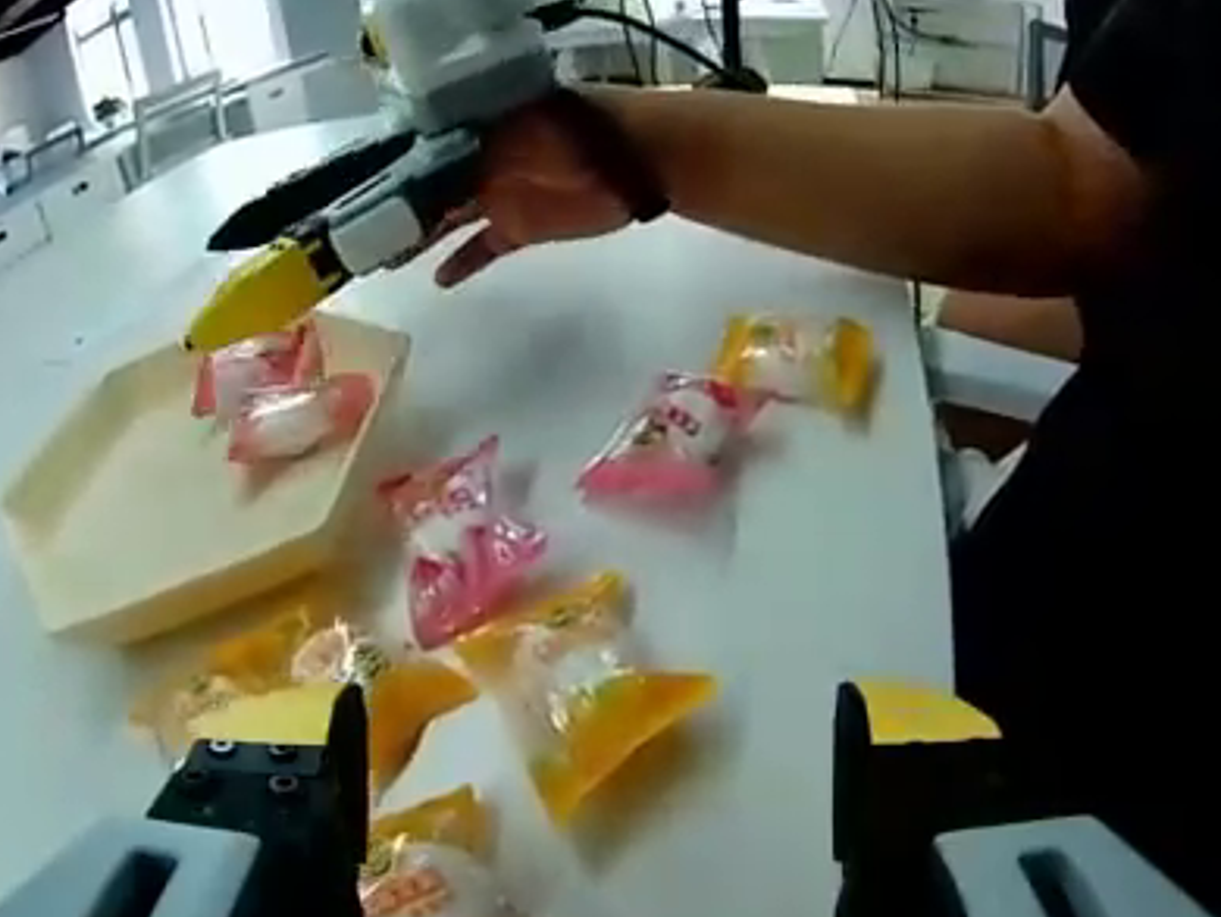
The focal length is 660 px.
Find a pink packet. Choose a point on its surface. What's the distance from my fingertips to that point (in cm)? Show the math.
Where the fingertips would meet: at (589, 627), depth ~ 12.4 cm
Pink packet: at (665, 452), depth ~ 21.8 cm
Ahead = object depth - fingertip depth = 21.8 - 12.4 = 9.4 cm
Right of the fingertips ~ 2.3 cm
Down from the fingertips ~ -2.4 cm
Straight-line distance = sqrt(ahead**2 + right**2 + down**2) = sqrt(9.4**2 + 2.3**2 + (-2.4)**2) = 10.0 cm
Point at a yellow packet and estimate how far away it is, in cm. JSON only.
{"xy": [436, 843], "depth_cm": 12.0}
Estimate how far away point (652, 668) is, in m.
0.172
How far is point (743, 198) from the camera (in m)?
0.288
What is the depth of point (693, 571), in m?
0.199
